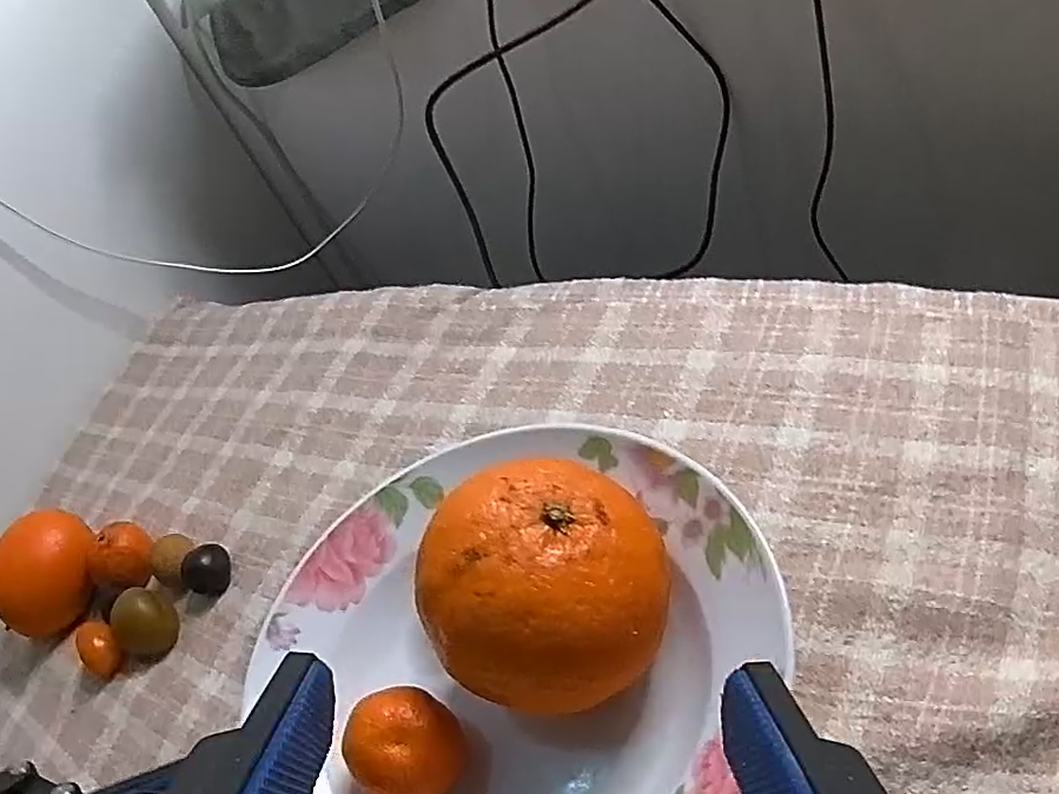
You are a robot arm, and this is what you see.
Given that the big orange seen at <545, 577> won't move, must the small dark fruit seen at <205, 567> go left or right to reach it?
right
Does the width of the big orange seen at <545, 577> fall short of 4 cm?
Nope.
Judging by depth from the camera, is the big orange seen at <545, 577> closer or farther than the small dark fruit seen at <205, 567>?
closer
